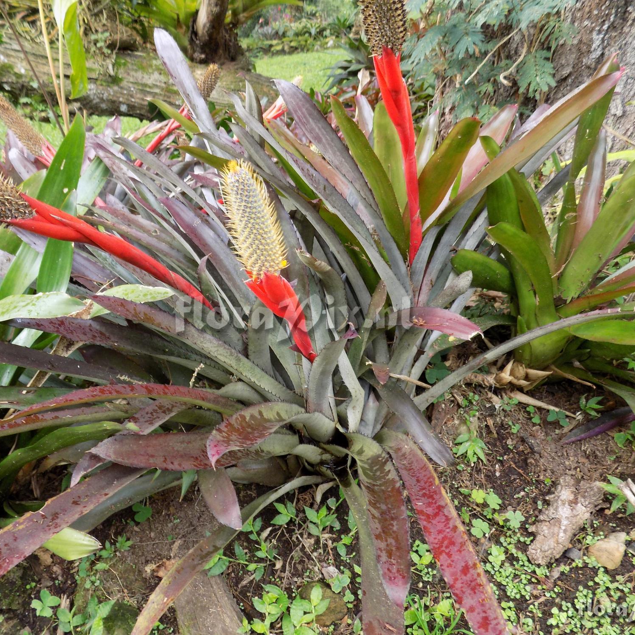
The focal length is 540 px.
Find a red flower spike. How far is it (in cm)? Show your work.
Position in the image: (406, 134)
Endpoints: (385, 46), (411, 261)
Apparent size = sqrt((411 - 385)**2 + (261 - 46)**2) = 217 px
Actual size ~ 20.3 cm
Depth = focal length * actual size / apparent size = 540 * 20.3 / 217 = 50.5 cm
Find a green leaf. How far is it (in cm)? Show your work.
Position in the image: (64, 200)
Endpoints: (49, 289), (75, 117)
Apparent size = sqrt((75 - 49)**2 + (289 - 117)**2) = 174 px
Actual size ~ 21.3 cm
Depth = focal length * actual size / apparent size = 540 * 21.3 / 174 = 66.1 cm
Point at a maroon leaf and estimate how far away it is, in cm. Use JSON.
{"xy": [120, 393], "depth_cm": 48.7}
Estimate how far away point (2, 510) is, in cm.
68.1
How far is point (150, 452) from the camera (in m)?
0.51
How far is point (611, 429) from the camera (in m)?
0.71
